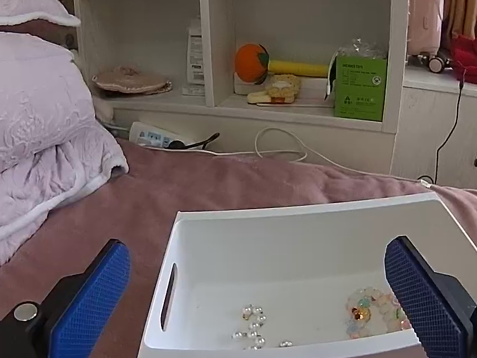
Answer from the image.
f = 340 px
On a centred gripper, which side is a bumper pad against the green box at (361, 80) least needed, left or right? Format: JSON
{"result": "left"}
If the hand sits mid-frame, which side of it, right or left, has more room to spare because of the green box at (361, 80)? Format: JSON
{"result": "left"}
